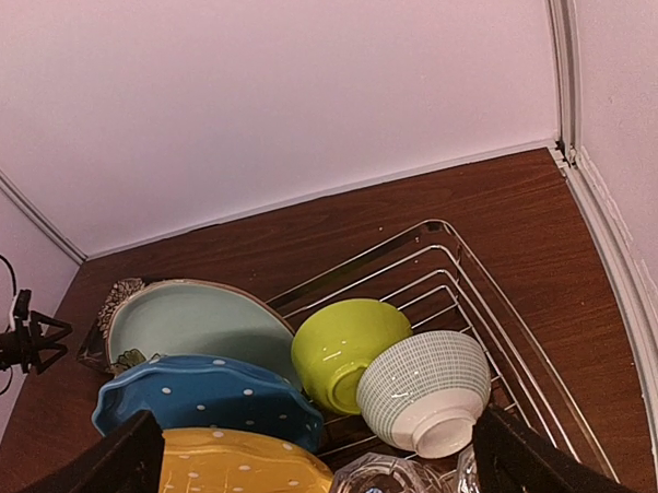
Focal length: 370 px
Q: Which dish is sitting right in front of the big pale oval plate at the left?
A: A blue dish with a wavy edge is right in front of it.
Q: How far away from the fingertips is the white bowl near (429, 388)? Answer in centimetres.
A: The gap is 16.4cm.
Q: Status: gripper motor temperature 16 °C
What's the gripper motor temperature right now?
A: 16 °C
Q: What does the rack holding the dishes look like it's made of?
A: It seems to be made of shiny metal wire.
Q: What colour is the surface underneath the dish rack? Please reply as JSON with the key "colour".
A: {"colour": "dark brown"}
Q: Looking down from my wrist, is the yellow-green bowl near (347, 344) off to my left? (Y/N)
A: N
